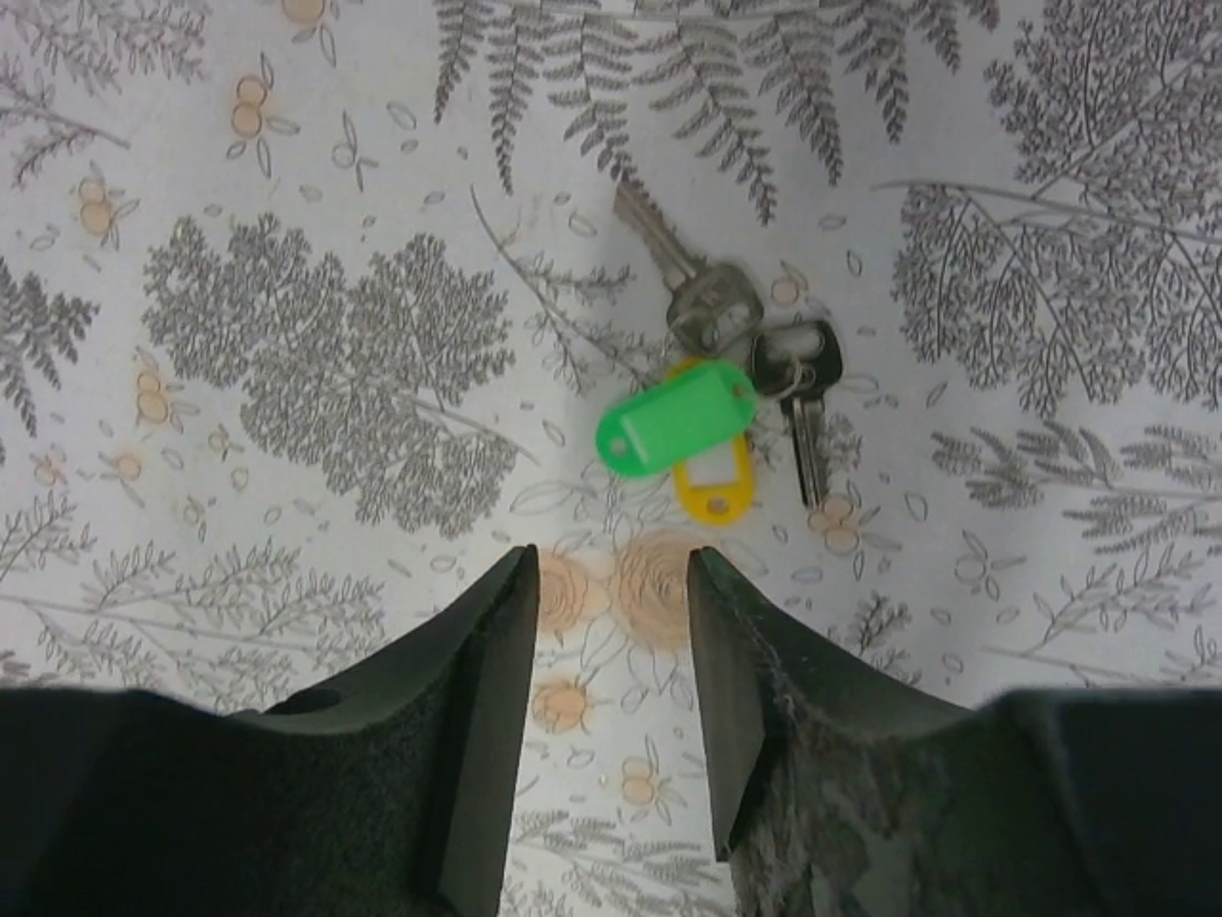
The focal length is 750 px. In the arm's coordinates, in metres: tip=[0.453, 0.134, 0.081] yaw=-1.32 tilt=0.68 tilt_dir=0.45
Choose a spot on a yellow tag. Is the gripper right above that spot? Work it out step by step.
Yellow tag: pixel (718, 501)
Spot straight below the gripper: (657, 479)
Gap right in the picture: about 0.018 m
Gap up in the picture: about -0.006 m
Picture right, in the arm's axes = (cos(yaw), sin(yaw)) = (cos(-1.32), sin(-1.32)) = (0.248, -0.969)
Picture up, in the arm's axes = (-sin(yaw), cos(yaw)) = (0.969, 0.248)
Move = gap right * picture right + gap up * picture up = 0.018 * (0.248, -0.969) + (-0.006) * (0.969, 0.248) = (-0.001, -0.019) m
Goal = tip + move = (0.453, 0.134) + (-0.001, -0.019) = (0.452, 0.115) m
Length of the move = sqrt((-0.001)^2 + (-0.019)^2) = 0.019 m
Lined up (within 0.02 m)? 0.019 < 0.02, so yes
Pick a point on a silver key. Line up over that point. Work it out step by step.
Silver key: pixel (715, 310)
Spot straight below the gripper: (657, 479)
Gap right in the picture: about 0.016 m
Gap up in the picture: about 0.049 m
Picture right, in the arm's axes = (cos(yaw), sin(yaw)) = (cos(-1.32), sin(-1.32)) = (0.248, -0.969)
Picture up, in the arm's axes = (-sin(yaw), cos(yaw)) = (0.969, 0.248)
Move = gap right * picture right + gap up * picture up = 0.016 * (0.248, -0.969) + 0.049 * (0.969, 0.248) = (0.051, -0.003) m
Goal = tip + move = (0.453, 0.134) + (0.051, -0.003) = (0.504, 0.131) m
Length of the move = sqrt(0.051^2 + (-0.003)^2) = 0.051 m
Lined up before moving (within 0.02 m)? 0.051 >= 0.02, so no
